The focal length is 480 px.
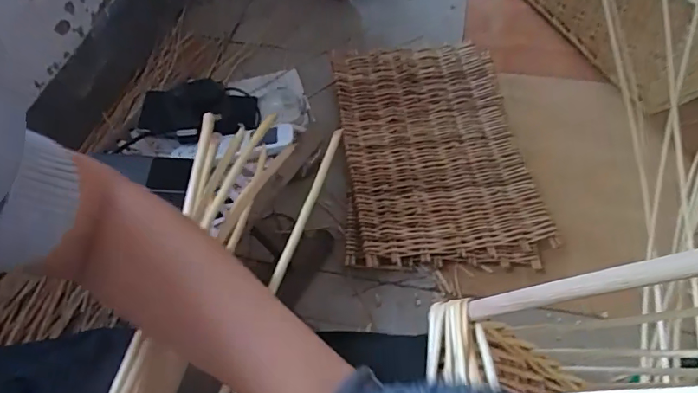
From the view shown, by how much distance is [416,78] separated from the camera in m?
1.169

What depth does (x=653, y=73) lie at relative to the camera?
1.275m

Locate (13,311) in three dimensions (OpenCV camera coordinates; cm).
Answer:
(-54.0, 18.5, 78.0)

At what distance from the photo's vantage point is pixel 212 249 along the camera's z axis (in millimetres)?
318

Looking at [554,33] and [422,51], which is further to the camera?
[554,33]

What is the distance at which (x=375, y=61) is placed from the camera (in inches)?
47.17

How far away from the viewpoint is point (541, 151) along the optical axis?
1.032 meters

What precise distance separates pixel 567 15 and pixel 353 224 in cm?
100.5

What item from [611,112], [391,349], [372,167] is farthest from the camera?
[611,112]

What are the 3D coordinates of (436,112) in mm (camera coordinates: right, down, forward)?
(200, -192, 1100)

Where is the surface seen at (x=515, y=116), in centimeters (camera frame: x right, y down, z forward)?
(42.6, -20.5, 123.9)

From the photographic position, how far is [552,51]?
1.377 metres

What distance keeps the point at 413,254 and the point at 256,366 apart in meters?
0.594

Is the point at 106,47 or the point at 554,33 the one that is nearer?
the point at 106,47

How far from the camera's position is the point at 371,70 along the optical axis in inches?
47.19

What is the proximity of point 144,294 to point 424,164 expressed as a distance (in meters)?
0.767

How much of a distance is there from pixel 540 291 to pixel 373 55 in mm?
966

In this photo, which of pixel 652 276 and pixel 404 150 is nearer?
pixel 652 276

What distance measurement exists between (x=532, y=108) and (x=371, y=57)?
433 mm

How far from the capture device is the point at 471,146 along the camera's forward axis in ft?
3.439

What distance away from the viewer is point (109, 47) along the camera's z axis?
1080 millimetres

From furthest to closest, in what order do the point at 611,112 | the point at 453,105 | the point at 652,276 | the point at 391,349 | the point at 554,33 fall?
the point at 554,33, the point at 611,112, the point at 453,105, the point at 391,349, the point at 652,276

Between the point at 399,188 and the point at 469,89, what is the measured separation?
361mm
